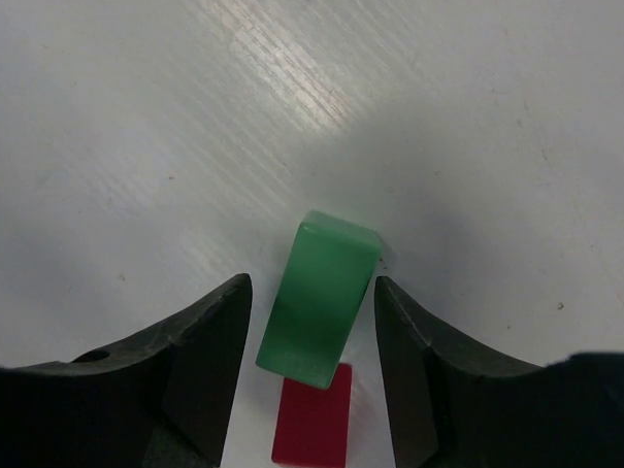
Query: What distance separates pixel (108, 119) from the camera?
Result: ~6.5 inches
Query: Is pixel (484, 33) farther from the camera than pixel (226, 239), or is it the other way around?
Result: Pixel (226, 239)
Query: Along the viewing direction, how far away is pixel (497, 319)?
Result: ~6.6 inches
